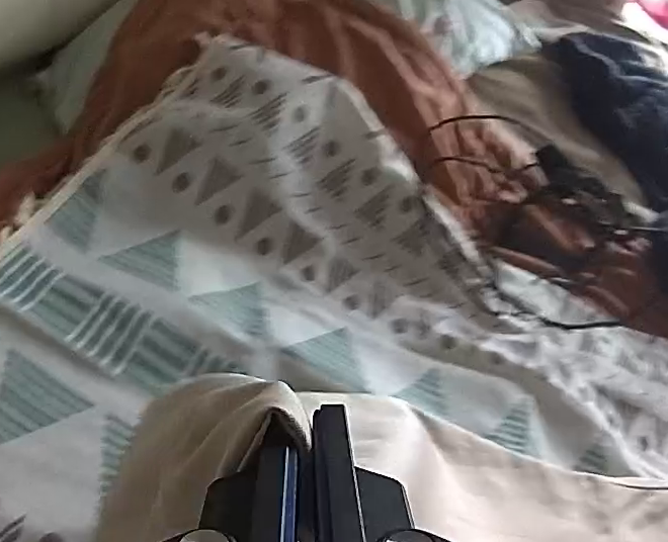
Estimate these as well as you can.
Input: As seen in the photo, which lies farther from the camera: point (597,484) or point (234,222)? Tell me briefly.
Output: Point (234,222) is the more distant one.
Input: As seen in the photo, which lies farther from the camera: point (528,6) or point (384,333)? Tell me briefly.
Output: Point (528,6) is the more distant one.
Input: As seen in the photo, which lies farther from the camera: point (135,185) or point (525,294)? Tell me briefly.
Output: Point (525,294) is the more distant one.
